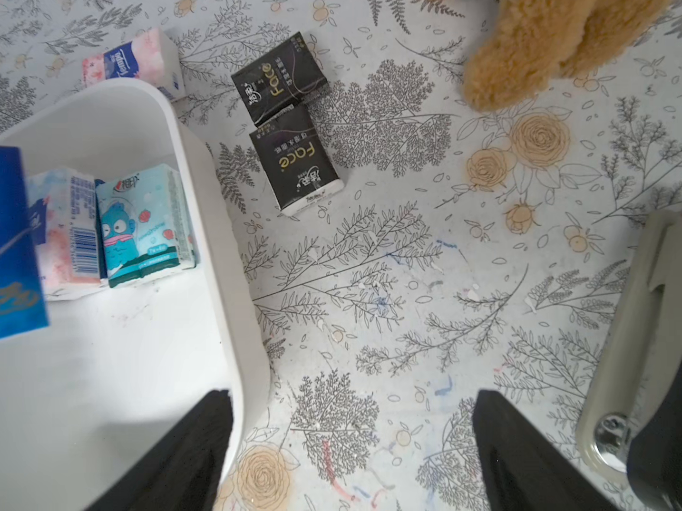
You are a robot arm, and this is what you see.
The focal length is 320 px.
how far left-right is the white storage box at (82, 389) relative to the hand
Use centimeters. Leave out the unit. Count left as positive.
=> 20.1
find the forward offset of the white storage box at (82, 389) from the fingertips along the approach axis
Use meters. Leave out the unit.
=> 0.096
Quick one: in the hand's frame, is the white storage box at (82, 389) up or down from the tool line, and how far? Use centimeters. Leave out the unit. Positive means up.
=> -11.8
